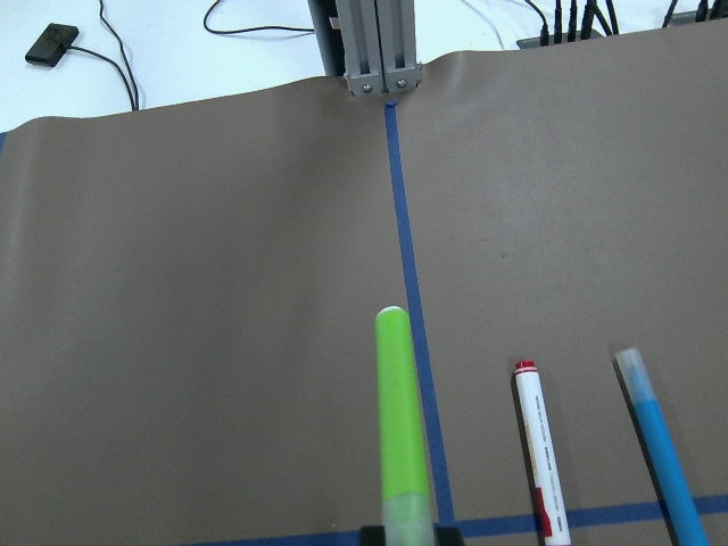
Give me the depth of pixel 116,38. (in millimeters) 759
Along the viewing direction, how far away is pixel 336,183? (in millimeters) 467
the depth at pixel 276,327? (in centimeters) 41.4
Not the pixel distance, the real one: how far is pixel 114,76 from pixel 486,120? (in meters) 0.535
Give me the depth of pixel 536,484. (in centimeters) 33.5
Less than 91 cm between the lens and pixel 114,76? yes
